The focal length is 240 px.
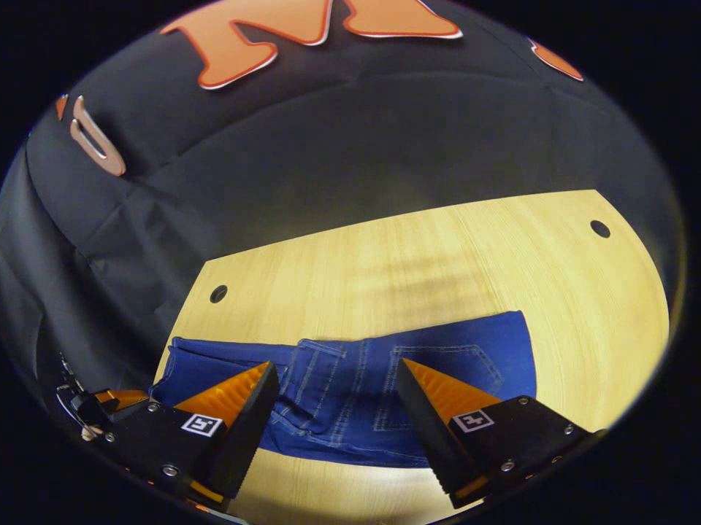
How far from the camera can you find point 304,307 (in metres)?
0.39

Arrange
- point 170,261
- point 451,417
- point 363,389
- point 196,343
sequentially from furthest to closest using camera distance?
point 170,261
point 196,343
point 363,389
point 451,417

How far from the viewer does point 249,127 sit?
0.882ft

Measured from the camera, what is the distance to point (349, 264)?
42.3cm

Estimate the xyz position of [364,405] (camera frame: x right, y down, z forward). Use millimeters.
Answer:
(17, 162, 194)

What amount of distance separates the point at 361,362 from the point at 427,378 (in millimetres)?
143

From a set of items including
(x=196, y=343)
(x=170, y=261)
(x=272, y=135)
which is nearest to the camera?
(x=272, y=135)

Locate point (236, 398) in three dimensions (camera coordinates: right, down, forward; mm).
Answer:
(-56, 79, 90)

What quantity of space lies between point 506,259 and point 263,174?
43.1 centimetres

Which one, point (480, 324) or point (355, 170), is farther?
point (355, 170)

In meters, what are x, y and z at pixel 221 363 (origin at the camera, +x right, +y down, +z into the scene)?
(-0.217, 0.196, 0.320)

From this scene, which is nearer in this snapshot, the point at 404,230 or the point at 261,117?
the point at 261,117

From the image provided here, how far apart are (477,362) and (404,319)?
13.4 cm

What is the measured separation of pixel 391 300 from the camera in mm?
342

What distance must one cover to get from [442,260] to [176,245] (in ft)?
1.99

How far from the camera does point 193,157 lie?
0.30 m

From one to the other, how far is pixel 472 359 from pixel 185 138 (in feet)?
1.73

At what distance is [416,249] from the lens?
0.39 meters

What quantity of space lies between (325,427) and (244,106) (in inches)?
18.35

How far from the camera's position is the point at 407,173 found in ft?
1.18

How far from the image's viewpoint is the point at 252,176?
0.35 m

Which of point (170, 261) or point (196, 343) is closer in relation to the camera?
point (196, 343)

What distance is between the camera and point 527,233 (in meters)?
0.33
